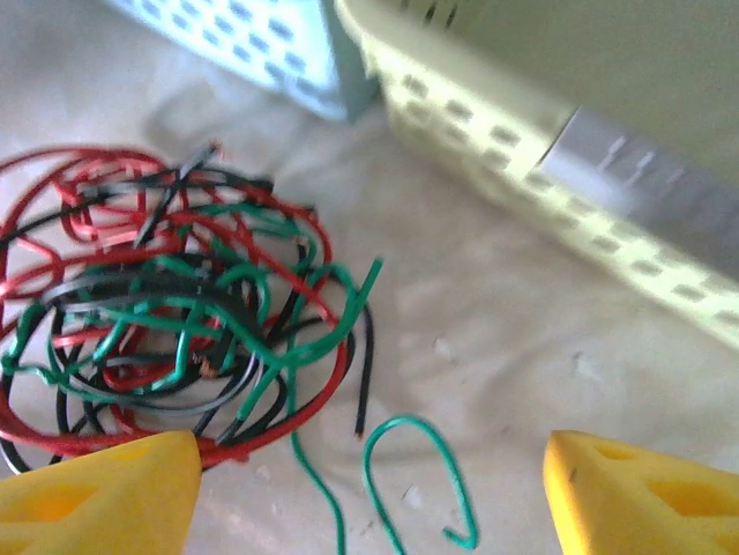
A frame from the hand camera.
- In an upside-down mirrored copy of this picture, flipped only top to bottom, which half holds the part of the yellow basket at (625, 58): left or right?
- Right.
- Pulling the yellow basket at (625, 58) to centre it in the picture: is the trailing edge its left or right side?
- Right.
